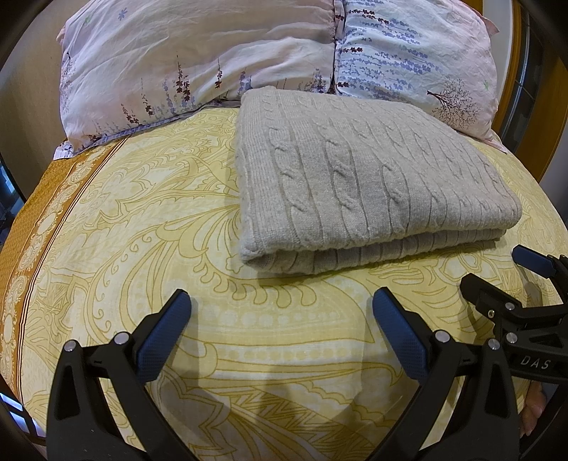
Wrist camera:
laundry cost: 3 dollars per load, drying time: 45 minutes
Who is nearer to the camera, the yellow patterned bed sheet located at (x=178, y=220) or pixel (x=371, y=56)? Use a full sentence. Of the yellow patterned bed sheet located at (x=178, y=220) and pixel (x=371, y=56), the camera is closer to the yellow patterned bed sheet located at (x=178, y=220).
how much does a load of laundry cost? 3 dollars per load
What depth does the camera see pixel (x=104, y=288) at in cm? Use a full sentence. From where the picture was taken, pixel (x=104, y=288) is about 11.0 cm away.
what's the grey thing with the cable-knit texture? a folded knit blanket
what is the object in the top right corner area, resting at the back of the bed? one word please pillow
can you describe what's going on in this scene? a gripper with dark padded fingers is reaching over a bed covered in a yellow patterned sheet. a folded grey knit item sits in the middle of the bed, and two white pillows with blue and purple plant prints are behind it.
